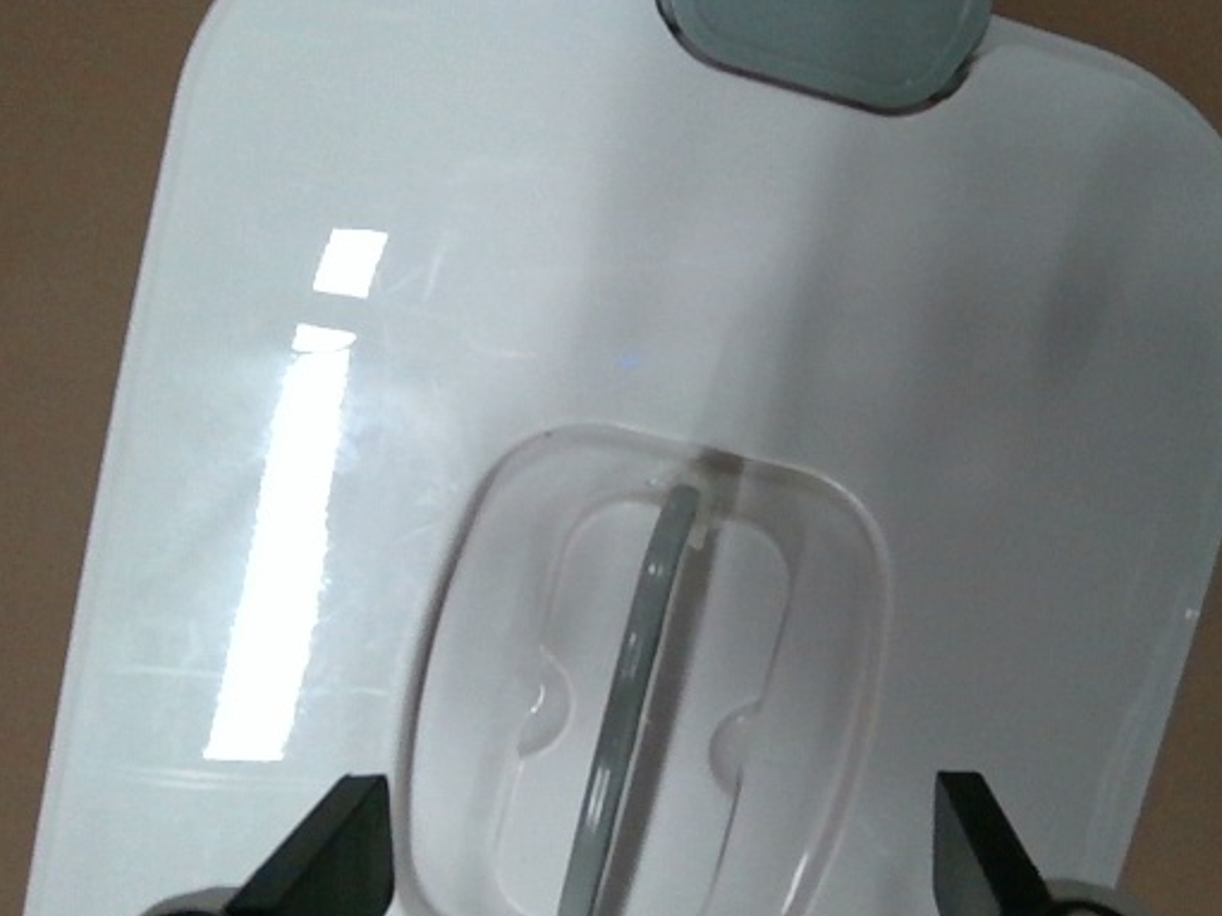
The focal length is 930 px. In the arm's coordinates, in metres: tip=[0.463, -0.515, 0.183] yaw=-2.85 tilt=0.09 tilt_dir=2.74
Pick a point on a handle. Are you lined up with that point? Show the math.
Handle: at (630, 680)
Going straight down, the gripper lands at: (663, 659)
Offset right in the image ≈ -0.008 m
Offset up in the image ≈ -0.003 m
Image right, in the arm's axes = (cos(yaw), sin(yaw)) = (cos(-2.85), sin(-2.85)) = (-0.958, -0.287)
Image up, in the arm's axes = (-sin(yaw), cos(yaw)) = (0.287, -0.958)
Move = offset right × image right + offset up × image up = -0.008 × (-0.958, -0.287) + (-0.003) × (0.287, -0.958) = (0.007, 0.005) m
New position = tip + move = (0.463, -0.515) + (0.007, 0.005) = (0.470, -0.510) m
Length of the move = √(0.007² + 0.005²) = 0.009 m
Lined up (within 0.02 m)? 0.009 < 0.02, so yes
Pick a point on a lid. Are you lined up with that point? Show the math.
Lid: at (429, 218)
Going straight down, the gripper lands at: (663, 659)
Offset right in the image ≈ -0.052 m
Offset up in the image ≈ 0.109 m
Image right, in the arm's axes = (cos(yaw), sin(yaw)) = (cos(-2.85), sin(-2.85)) = (-0.958, -0.287)
Image up, in the arm's axes = (-sin(yaw), cos(yaw)) = (0.287, -0.958)
Move = offset right × image right + offset up × image up = -0.052 × (-0.958, -0.287) + 0.109 × (0.287, -0.958) = (0.081, -0.089) m
New position = tip + move = (0.463, -0.515) + (0.081, -0.089) = (0.544, -0.604) m
Length of the move = √(0.081² + (-0.089)²) = 0.120 m
Lined up (within 0.02 m)? 0.120 ≥ 0.02, so no
